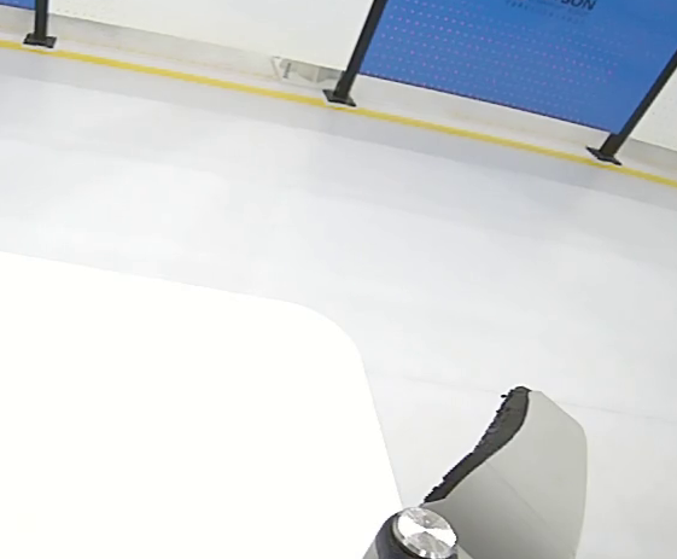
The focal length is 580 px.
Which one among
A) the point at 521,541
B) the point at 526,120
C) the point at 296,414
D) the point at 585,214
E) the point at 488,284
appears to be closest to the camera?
the point at 521,541

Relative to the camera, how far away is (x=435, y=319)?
71.11 inches

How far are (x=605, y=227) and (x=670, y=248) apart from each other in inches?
11.66

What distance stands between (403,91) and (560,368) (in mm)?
1550

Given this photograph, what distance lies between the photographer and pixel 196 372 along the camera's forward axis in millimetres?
374

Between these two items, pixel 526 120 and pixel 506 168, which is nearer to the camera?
pixel 506 168

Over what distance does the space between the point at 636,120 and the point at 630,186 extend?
0.350m

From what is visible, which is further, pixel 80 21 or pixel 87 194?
pixel 80 21

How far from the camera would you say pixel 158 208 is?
1.680m

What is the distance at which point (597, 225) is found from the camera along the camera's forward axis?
2.747 metres

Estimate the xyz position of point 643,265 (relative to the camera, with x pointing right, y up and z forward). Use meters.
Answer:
(1.124, 0.053, 2.604)

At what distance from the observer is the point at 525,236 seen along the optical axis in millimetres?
2434

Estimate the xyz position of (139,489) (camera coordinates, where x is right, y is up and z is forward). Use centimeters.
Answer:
(-10.5, -11.1, 29.1)

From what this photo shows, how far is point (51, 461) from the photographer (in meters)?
0.281

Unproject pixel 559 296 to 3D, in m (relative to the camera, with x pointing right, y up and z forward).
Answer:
(0.693, -0.053, 2.174)

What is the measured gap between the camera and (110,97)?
2073 mm

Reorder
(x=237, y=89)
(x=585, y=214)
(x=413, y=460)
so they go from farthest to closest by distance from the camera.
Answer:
(x=585, y=214), (x=237, y=89), (x=413, y=460)

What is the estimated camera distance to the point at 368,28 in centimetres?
262.6

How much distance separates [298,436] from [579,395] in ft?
5.243

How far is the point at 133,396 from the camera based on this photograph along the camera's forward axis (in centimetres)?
33.8

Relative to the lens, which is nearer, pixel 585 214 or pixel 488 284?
pixel 488 284

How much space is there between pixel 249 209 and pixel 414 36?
1292mm

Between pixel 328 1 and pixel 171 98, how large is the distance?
75.8 cm
